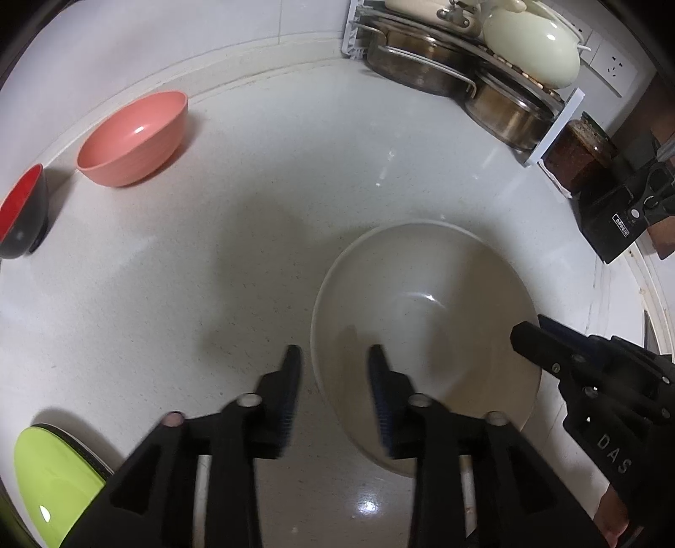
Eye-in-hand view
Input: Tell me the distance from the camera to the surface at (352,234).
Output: Approximately 17.7 cm.
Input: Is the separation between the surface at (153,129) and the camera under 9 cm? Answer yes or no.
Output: No.
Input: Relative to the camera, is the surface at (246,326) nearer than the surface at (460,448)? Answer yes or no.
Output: No.
